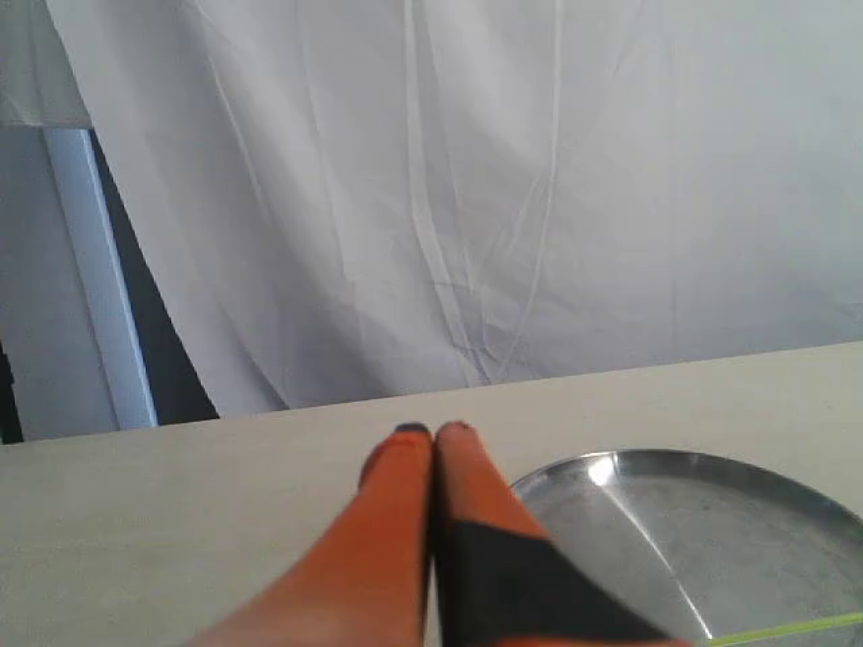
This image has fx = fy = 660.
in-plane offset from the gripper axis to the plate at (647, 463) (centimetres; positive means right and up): (16.8, -23.5)
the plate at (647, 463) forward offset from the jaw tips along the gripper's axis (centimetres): 34.1
